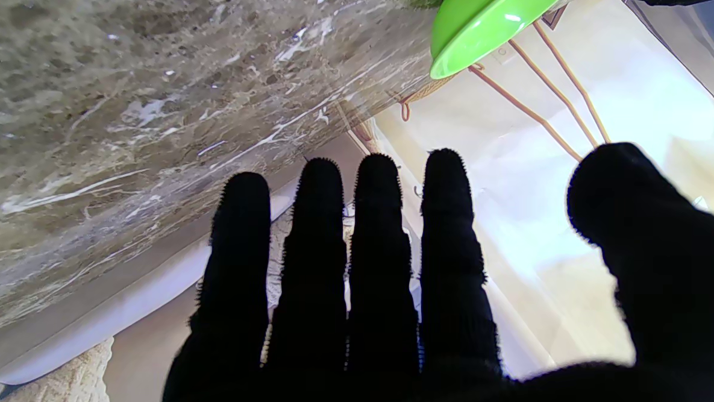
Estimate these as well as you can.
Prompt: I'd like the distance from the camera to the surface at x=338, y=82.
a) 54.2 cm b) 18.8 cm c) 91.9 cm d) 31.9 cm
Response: d) 31.9 cm

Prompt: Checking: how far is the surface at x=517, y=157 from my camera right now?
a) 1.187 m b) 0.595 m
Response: b) 0.595 m

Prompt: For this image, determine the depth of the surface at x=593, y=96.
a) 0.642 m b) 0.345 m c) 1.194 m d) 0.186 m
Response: a) 0.642 m

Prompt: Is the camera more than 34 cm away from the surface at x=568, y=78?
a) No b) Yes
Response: b) Yes

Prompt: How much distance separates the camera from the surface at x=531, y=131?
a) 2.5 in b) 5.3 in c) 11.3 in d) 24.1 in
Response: d) 24.1 in

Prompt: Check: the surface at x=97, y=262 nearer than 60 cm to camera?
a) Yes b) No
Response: a) Yes

